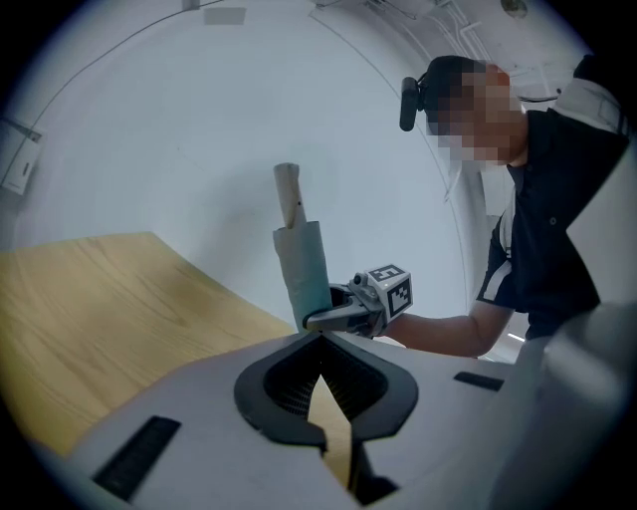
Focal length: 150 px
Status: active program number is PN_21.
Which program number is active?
PN_21
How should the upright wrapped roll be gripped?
Grip it gently around the thicker lower part and keep it upright so the wrapping isn't crushed.
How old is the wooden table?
Can't tell from the photo.
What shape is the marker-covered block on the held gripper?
Roughly a cube.
Which object lies further away from the lens, the spot at (304, 269) or the spot at pixel (368, 284)?
spot at pixel (368, 284)
